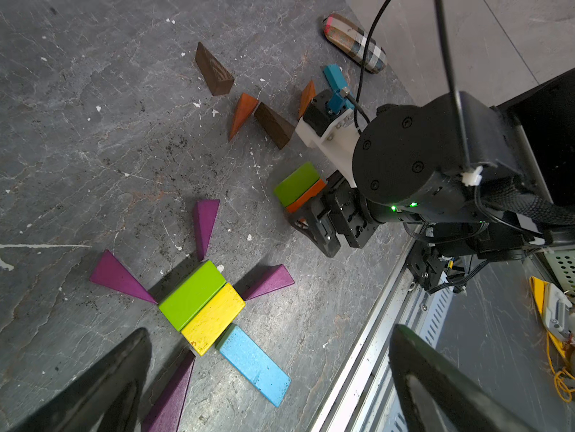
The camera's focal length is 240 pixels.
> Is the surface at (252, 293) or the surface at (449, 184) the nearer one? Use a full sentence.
Of the surface at (252, 293) and the surface at (449, 184), the shallower in depth is the surface at (449, 184).
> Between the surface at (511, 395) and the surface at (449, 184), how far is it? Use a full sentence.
The distance from the surface at (449, 184) to the surface at (511, 395) is 57.1 cm.
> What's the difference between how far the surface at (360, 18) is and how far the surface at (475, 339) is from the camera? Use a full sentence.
The distance from the camera to the surface at (360, 18) exceeds that to the surface at (475, 339) by 14.2 cm.
